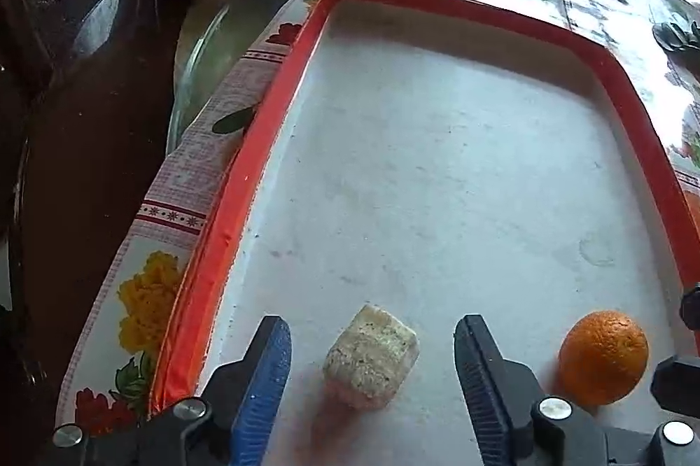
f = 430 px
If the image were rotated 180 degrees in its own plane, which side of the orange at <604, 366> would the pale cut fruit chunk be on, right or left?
right
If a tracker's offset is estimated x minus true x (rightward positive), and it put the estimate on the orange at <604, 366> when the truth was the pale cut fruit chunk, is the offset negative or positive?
positive
